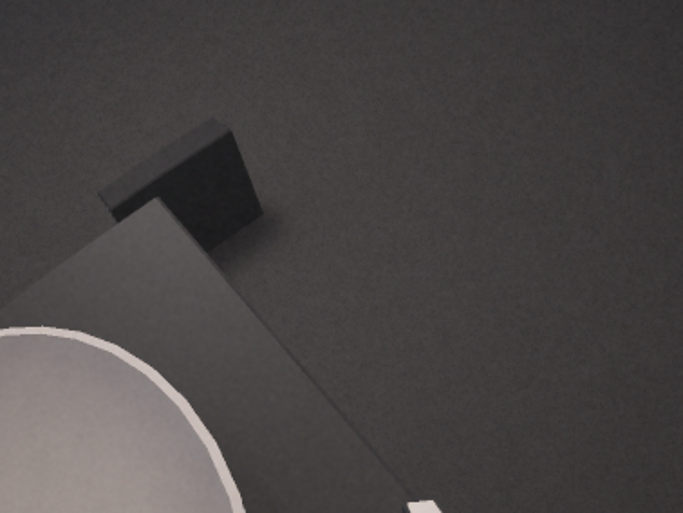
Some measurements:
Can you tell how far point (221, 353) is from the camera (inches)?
~9.9 inches

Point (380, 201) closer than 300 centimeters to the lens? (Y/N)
Y

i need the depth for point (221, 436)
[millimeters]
~228 millimeters

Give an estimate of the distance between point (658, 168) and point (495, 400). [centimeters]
~80.8 centimeters

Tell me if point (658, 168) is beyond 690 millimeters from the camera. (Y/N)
Y

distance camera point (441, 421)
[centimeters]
~110.6 centimeters

